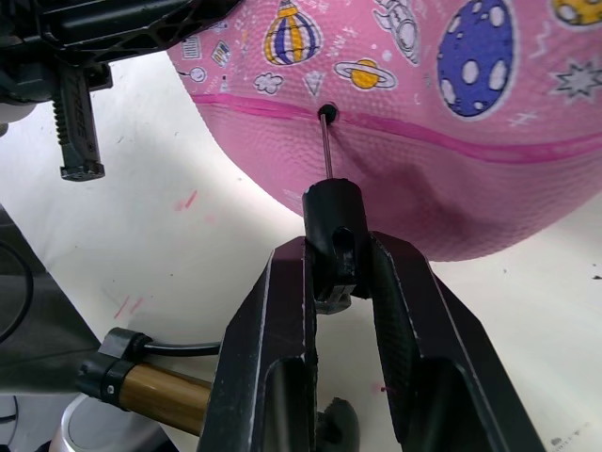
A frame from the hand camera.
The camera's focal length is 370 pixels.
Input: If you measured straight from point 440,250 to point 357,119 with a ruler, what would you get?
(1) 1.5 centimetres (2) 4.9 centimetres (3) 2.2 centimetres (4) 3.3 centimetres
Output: 2
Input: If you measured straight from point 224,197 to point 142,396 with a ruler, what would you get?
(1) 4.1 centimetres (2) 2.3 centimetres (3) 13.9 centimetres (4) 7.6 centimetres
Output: 3
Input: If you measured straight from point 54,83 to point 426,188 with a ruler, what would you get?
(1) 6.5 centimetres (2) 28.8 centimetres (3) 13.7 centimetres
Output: 3
